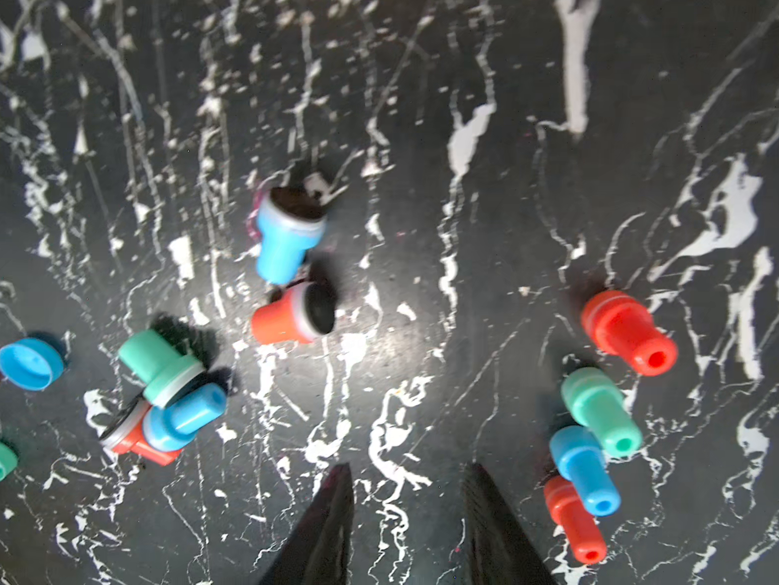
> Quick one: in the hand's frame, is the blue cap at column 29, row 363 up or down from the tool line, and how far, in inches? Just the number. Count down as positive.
1.0
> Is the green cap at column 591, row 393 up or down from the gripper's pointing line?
down
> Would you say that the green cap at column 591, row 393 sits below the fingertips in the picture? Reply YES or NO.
NO
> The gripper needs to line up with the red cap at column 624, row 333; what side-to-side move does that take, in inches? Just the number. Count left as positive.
-3.7
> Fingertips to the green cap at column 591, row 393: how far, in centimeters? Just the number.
11.8
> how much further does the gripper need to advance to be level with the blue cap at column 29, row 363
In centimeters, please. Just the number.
8.1
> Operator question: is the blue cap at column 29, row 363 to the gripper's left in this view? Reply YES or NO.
YES
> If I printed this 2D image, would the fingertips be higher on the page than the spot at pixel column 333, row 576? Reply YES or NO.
YES
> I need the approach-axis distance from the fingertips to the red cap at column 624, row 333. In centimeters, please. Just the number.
6.1
